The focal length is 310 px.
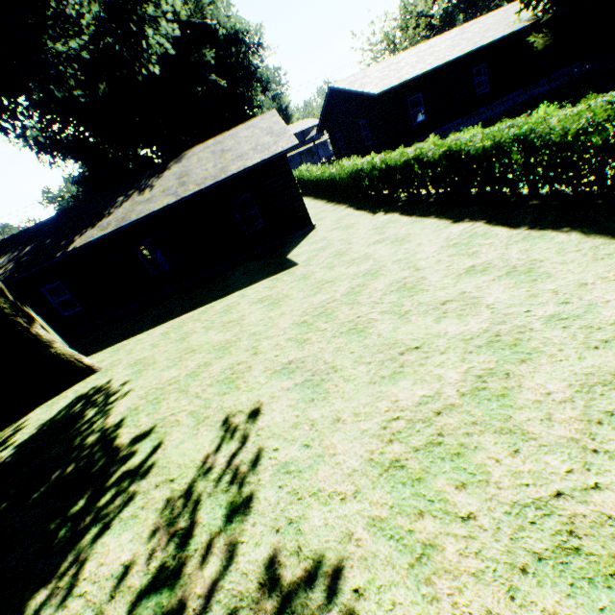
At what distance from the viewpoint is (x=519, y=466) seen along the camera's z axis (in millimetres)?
2764

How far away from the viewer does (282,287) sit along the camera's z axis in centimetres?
941

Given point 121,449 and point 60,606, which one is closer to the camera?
point 60,606

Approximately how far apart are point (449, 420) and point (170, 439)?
14.2ft

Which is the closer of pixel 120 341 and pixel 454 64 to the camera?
pixel 120 341

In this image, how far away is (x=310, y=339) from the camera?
610 cm

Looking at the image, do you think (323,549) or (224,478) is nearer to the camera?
(323,549)

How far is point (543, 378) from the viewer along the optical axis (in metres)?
3.41

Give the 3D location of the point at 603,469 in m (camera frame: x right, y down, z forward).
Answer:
(2.42, 1.32, 2.51)

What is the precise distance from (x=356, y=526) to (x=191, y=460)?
8.90ft

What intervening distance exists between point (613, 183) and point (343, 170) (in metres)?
13.3

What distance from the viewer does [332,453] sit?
144 inches

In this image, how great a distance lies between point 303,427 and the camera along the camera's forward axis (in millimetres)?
4199

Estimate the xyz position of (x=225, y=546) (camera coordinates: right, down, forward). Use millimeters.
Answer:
(-858, 2493, 3211)

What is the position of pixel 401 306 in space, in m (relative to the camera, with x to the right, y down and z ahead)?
(1.78, -0.03, 5.84)

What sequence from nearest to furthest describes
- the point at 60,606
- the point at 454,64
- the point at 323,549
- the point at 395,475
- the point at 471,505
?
the point at 471,505, the point at 323,549, the point at 395,475, the point at 60,606, the point at 454,64

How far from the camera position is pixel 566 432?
285 centimetres

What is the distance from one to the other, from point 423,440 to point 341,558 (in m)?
1.38

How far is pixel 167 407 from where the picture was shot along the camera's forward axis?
6.05m

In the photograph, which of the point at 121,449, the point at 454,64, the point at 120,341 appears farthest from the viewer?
the point at 454,64

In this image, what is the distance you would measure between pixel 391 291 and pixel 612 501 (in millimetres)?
4548

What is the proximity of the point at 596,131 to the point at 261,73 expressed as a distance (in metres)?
32.3

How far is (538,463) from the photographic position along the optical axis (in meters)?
2.72
